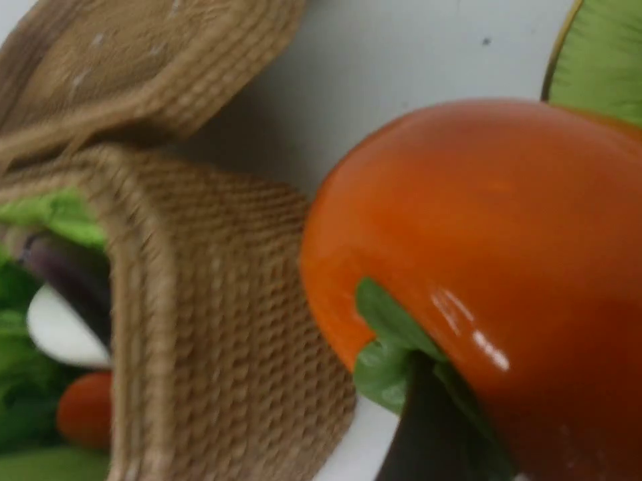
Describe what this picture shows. A big shiny orange fruit or vegetable with a green top is close to the camera, beside a woven basket holding green, white, purple and red items on a pale surface.
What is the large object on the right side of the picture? A shiny orange fruit or vegetable with a green top
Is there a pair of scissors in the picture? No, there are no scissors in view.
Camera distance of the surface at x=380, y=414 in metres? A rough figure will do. 0.29m
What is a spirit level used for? It is used to check whether a surface is perfectly horizontal or vertical.
